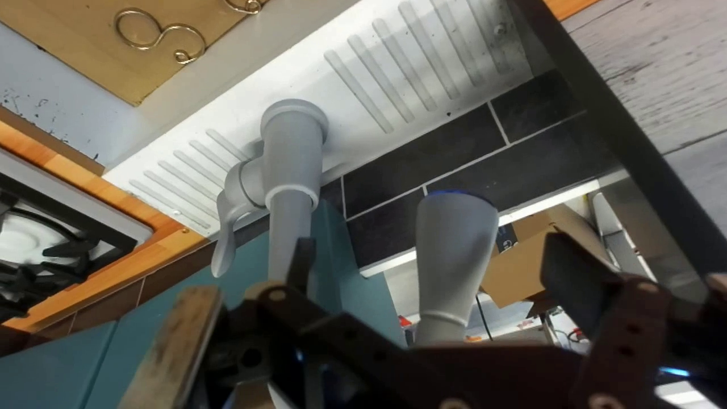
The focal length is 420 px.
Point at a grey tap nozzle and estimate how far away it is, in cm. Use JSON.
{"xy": [455, 255], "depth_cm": 18.5}
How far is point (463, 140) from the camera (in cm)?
30.9
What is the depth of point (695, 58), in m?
0.208
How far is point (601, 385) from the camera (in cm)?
7.2
